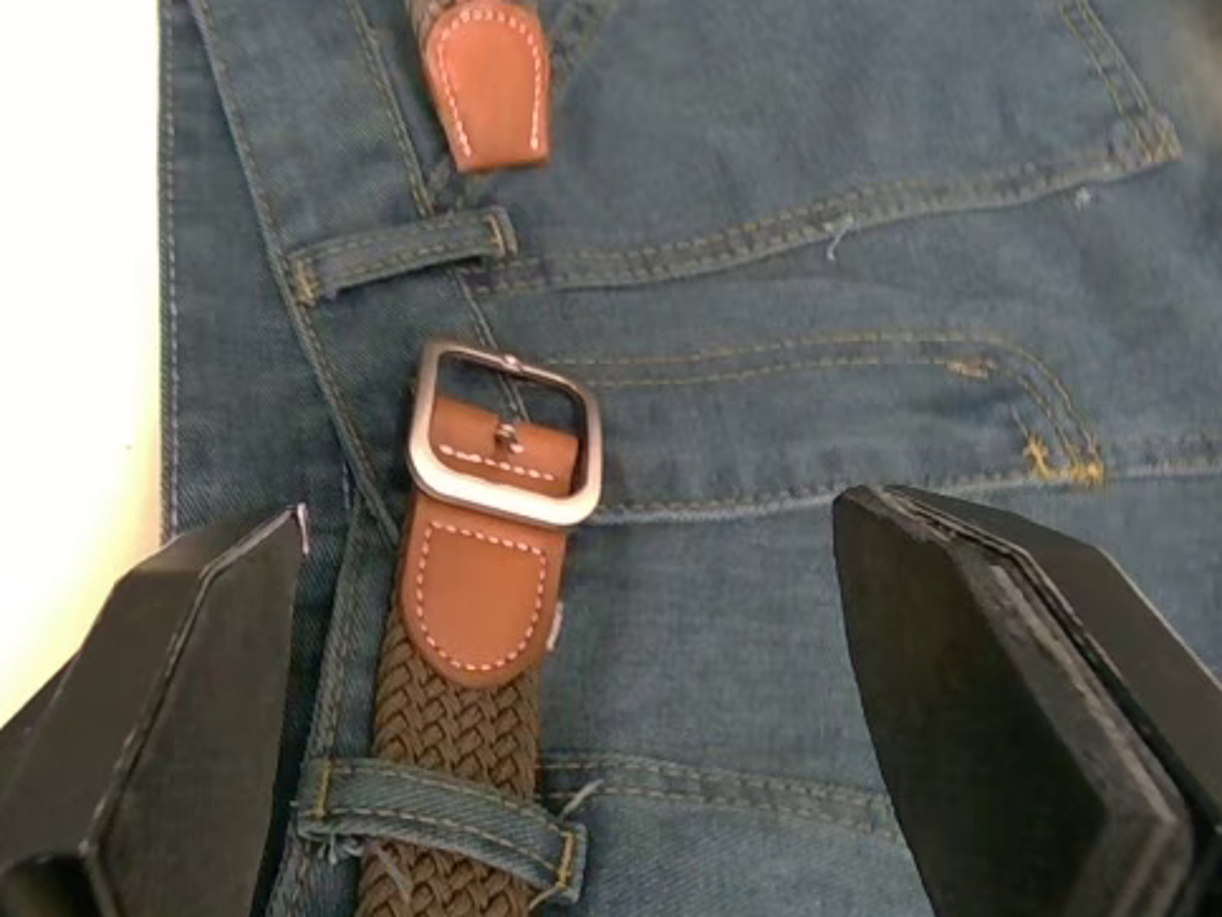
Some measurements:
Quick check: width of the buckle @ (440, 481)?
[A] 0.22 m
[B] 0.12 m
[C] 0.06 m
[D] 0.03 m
D
